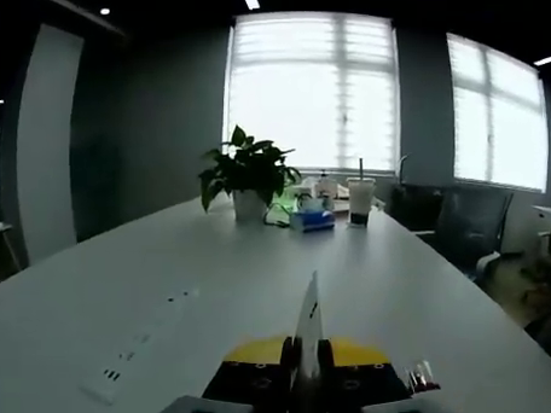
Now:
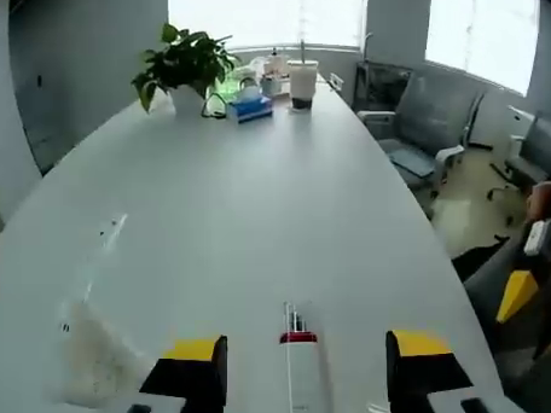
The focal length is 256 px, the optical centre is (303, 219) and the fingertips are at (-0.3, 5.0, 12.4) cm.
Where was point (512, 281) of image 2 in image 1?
out of view
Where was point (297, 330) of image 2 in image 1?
[419, 383]
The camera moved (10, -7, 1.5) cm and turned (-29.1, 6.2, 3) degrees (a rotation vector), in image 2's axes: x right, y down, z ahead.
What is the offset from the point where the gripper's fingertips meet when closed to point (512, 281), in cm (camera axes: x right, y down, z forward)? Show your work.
Match in image 1: out of view, so can't triangulate
Estimated depth ≈ 16.3 cm
Right of the camera ≈ 18.4 cm
Down from the camera ≈ 5.5 cm
From the fingertips = (right, down, depth) − fingertips = (18.4, 5.5, 16.3) − (-0.3, 5.0, 12.4) = (18.7, 0.5, 3.9) cm
Between the fingers? no
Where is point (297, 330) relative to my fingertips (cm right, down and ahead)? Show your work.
Match in image 1: (419, 383)
Lens distortion: too large to triangulate
Estimated depth ≈ 23.6 cm
Right of the camera ≈ -0.5 cm
Down from the camera ≈ 10.9 cm
From the fingertips = (right, down, depth) − fingertips = (-0.5, 10.9, 23.6) − (-0.3, 5.0, 12.4) = (-0.2, 5.9, 11.2) cm
Between the fingers? no
